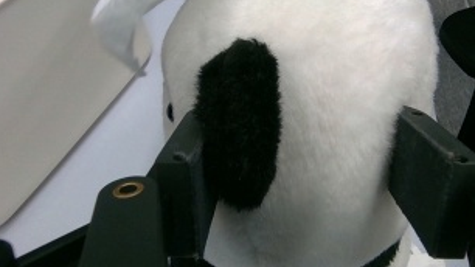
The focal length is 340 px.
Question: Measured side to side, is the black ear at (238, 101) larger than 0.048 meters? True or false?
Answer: false

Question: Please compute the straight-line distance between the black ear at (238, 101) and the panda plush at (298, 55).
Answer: I'd say 0.019 meters.

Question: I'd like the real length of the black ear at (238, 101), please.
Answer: Roughly 0.044 meters at its longest.

